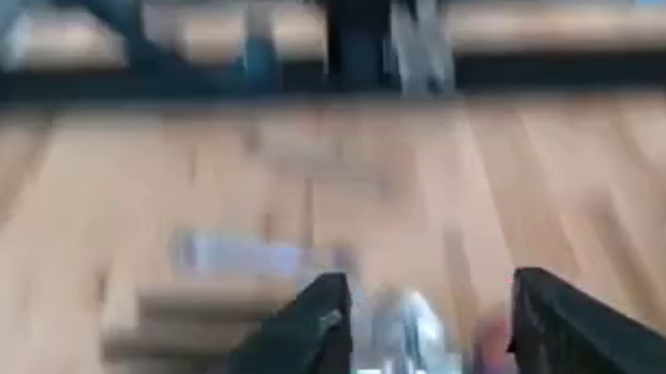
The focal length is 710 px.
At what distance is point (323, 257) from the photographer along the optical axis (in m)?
0.472

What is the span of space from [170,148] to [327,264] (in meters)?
0.187

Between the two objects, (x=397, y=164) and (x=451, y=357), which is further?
(x=397, y=164)

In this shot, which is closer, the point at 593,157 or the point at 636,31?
the point at 593,157

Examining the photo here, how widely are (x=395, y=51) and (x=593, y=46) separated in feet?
0.630

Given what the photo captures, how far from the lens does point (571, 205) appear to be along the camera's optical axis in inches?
19.67

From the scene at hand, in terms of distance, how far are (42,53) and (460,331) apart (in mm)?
494

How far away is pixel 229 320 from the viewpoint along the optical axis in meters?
0.434

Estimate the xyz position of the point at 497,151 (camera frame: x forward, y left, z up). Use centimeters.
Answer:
(55.2, -13.1, 2.9)

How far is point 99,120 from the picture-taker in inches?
24.19

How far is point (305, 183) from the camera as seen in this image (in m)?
0.533

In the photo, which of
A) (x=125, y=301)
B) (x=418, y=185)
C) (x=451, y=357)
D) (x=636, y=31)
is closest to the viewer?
(x=451, y=357)

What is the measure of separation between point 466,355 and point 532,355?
1.055ft

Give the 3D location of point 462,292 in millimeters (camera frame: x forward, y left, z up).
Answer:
(441, -82, -66)

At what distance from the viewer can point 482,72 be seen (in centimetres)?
61.8

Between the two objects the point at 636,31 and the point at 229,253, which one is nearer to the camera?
the point at 229,253

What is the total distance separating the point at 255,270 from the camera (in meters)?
0.467

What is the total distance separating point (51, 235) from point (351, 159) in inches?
8.87

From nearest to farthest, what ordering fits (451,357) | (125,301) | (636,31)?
(451,357)
(125,301)
(636,31)

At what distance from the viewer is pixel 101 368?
410 millimetres

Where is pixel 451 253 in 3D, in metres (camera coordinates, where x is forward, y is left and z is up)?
(0.469, -0.080, -0.044)

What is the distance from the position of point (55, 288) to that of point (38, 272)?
0.070 ft

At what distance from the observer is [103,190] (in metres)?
0.539
